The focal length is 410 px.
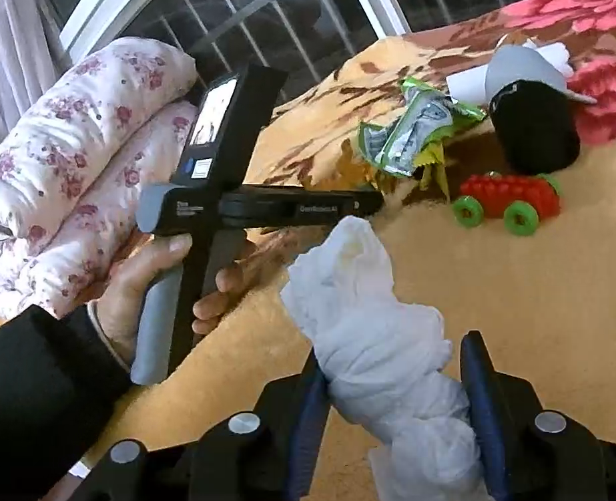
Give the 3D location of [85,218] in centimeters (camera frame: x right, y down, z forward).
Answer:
(-38.3, -5.2, 62.5)

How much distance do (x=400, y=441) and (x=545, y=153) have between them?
0.21 metres

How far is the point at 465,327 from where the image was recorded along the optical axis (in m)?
0.16

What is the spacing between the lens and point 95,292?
1.925 ft

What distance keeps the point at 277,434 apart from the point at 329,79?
0.69m

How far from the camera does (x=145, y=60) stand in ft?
2.39

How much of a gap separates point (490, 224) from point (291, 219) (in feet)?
0.39

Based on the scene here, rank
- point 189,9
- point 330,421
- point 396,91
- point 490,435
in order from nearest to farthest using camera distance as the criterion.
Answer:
1. point 490,435
2. point 330,421
3. point 396,91
4. point 189,9

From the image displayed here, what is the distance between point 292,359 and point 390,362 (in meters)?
0.11

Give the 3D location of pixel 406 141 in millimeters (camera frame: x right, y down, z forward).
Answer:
(64, -73, 264)

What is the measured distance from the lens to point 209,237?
25.4cm

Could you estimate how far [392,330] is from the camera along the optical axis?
0.10 m

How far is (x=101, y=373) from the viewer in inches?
10.79

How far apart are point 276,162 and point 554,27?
396 millimetres

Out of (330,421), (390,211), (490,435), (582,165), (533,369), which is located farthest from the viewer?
(390,211)

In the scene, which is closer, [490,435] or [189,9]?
[490,435]

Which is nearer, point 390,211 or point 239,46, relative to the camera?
point 390,211

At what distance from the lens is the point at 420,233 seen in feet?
0.86

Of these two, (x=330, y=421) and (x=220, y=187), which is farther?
(x=220, y=187)

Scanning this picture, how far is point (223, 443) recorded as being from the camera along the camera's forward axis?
0.249ft

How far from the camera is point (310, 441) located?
0.09 metres

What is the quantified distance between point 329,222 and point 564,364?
0.17 m

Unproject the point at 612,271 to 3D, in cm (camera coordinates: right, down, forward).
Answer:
(12.4, 0.9, 13.5)
